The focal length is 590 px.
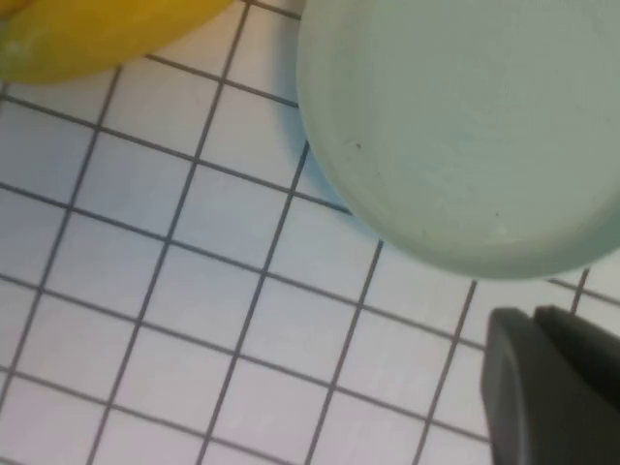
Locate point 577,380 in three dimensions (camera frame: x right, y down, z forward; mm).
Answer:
(40, 20, 87)

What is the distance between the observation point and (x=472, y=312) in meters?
0.289

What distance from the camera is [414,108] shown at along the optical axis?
284mm

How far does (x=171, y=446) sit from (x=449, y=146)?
19.7cm

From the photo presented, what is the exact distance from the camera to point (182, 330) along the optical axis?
11.20 inches

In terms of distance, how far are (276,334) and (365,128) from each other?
0.109 m

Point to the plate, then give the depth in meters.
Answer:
[465,127], 0.285 meters

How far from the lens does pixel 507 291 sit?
0.290 meters

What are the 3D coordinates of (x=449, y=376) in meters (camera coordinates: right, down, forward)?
(0.069, 0.064, 0.288)

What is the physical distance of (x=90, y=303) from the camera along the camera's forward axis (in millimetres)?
284

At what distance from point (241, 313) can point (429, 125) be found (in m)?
0.129

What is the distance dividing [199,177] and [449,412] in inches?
6.58

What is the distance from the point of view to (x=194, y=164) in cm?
28.7

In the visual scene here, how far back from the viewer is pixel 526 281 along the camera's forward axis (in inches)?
10.61

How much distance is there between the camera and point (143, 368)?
28.4 cm
